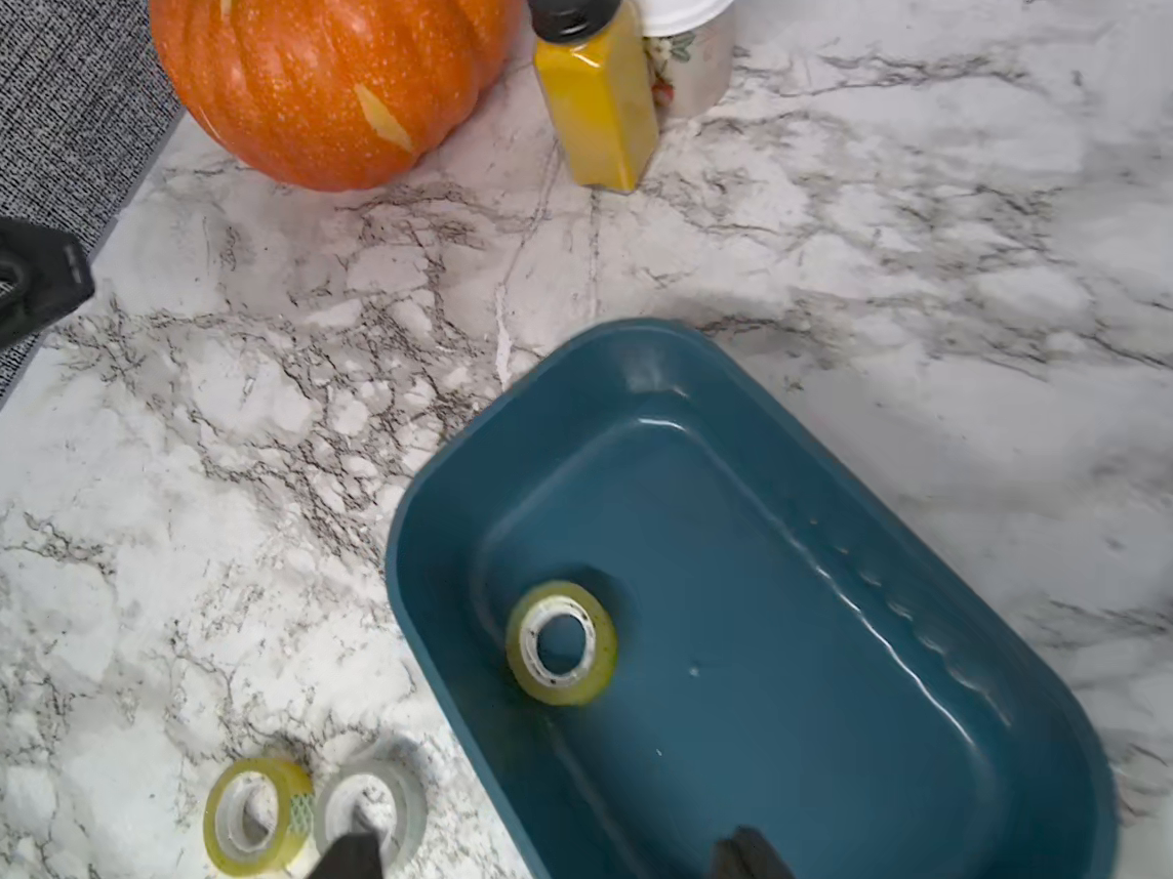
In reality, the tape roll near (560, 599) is 4.9 centimeters wide.
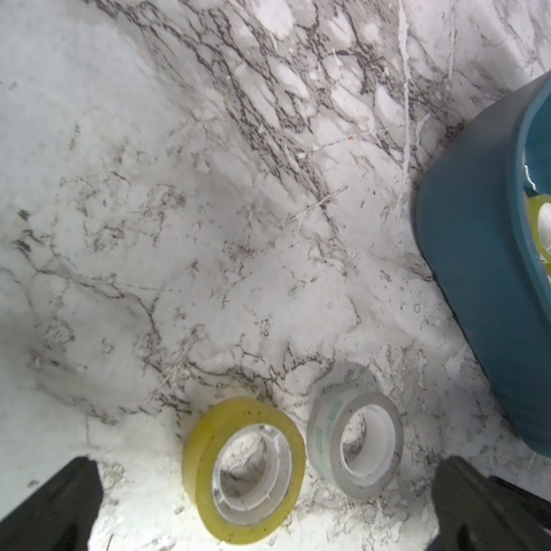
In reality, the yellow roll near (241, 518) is 4.8 centimeters wide.
